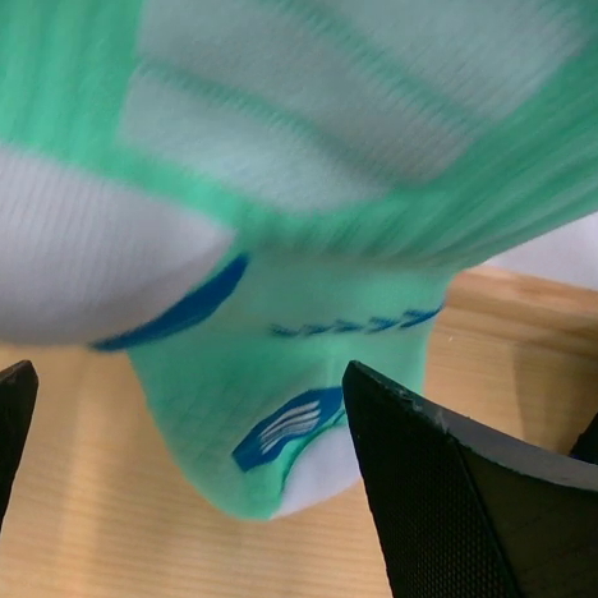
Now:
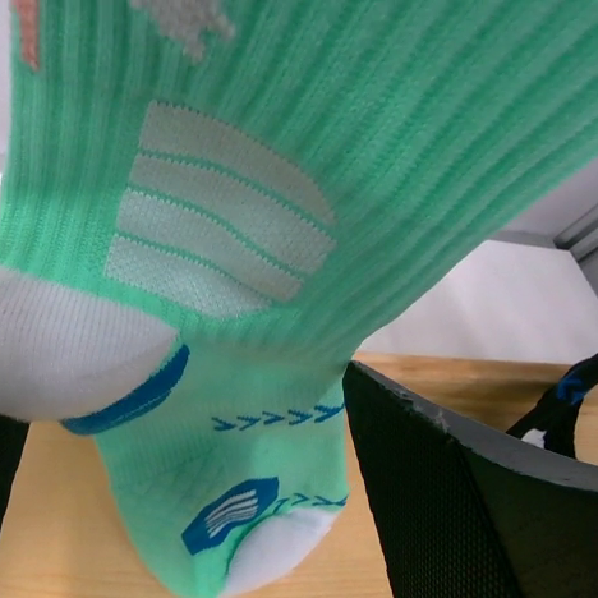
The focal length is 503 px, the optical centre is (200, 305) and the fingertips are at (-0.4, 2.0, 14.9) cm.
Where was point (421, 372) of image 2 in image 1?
[544, 297]
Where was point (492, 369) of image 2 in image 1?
out of view
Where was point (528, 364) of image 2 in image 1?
out of view
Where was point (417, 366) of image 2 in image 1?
[540, 289]
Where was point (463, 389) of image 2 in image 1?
[588, 326]
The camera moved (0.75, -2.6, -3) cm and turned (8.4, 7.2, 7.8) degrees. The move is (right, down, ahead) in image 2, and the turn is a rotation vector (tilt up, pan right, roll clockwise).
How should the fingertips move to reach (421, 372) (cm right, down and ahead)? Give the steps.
Same point in image 1: (544, 297)
Lens distortion: small
With the camera's turn undone = (544, 297) rotated by (-8.4, -7.2, -7.8) degrees = (460, 329)
Shift in y = 329 - 372 = -43 px
Pixels from centre = 329 - 305 = 24 px
Depth = (focal length × move down - pixels from centre × move ahead) / shift = (503 × (-2.6) - 24 × (-3)) / (-43) = (-1307.8 - (-72)) / (-43) = -1235.8 / (-43) = 28.7 cm
Right of the camera = (x - centre x) × depth / focal length = (421 - 200) × 28.7 / 503 = 12.6 cm
Down from the camera = (y - centre y) × depth / focal length = (372 - 305) × 28.7 / 503 = 3.8 cm
Offset = (right, down, depth) - fingertips = (12.6, 3.8, 28.7) - (-0.4, 2.0, 14.9) = (13.0, 1.8, 13.8) cm
Would the fingertips close on that exact spot? no
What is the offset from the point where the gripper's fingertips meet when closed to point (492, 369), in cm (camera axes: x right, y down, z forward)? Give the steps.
Same point in image 1: out of view, so can't triangulate
Estimated depth ≈ 29.7 cm
Right of the camera ≈ 17.5 cm
Down from the camera ≈ 3.8 cm
Offset = (right, down, depth) - fingertips = (17.5, 3.8, 29.7) - (-0.4, 2.0, 14.9) = (17.9, 1.8, 14.8) cm
Would the fingertips close on that exact spot? no
